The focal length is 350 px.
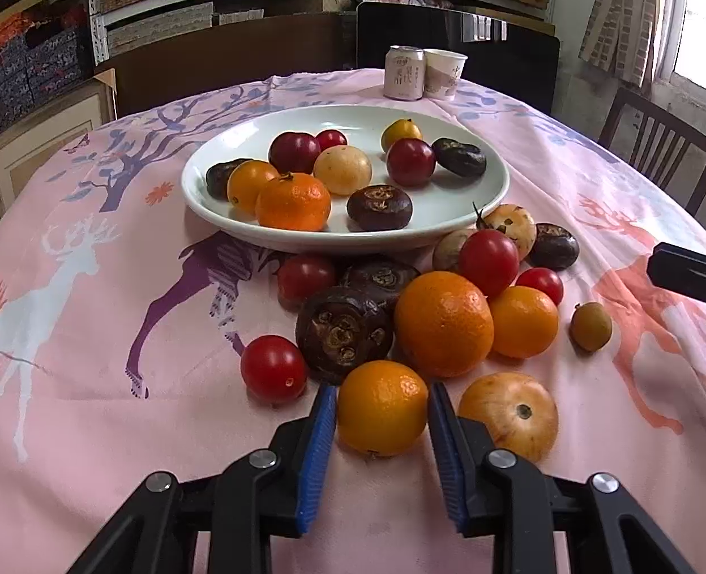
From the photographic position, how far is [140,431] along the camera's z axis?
0.13 meters

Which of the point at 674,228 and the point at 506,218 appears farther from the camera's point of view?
the point at 674,228

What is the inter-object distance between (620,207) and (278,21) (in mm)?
1186

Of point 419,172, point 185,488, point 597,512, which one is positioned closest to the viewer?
point 597,512

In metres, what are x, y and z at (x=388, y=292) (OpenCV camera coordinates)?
(0.017, 0.003, 0.171)

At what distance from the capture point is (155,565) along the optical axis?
0.132 feet

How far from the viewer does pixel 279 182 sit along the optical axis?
0.19 metres

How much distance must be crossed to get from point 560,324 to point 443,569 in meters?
0.15

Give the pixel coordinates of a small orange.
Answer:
(383, 408)

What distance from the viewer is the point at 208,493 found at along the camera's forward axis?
6.8cm

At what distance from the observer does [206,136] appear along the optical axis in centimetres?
38.9

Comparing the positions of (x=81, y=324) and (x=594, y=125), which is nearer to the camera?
(x=81, y=324)

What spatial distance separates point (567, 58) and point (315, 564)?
1.91 meters

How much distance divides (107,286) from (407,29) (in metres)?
1.27

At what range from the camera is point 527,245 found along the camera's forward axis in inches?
7.84

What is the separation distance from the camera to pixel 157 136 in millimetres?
393

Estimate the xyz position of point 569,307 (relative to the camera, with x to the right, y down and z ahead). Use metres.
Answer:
(0.134, 0.011, 0.186)

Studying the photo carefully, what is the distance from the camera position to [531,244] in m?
0.20
